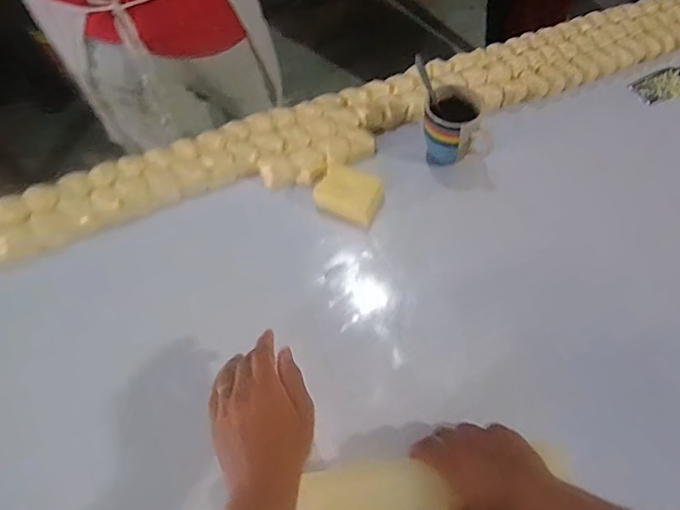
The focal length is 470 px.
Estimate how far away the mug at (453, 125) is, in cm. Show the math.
Edges: (452, 84), (452, 164)
Actual span ≈ 12.1 cm
Span in pixels = 164 - 84 = 80 px
Depth = focal length × actual span / span in pixels = 470 × 12.1 / 80 = 71.1 cm
